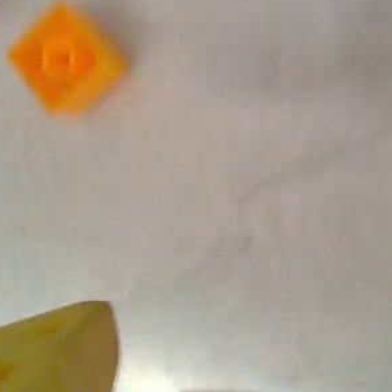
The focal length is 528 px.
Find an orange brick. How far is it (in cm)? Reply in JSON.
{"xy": [64, 55], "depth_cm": 20.1}
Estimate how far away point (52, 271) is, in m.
0.218
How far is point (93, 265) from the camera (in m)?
0.215
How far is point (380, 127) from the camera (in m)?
0.198
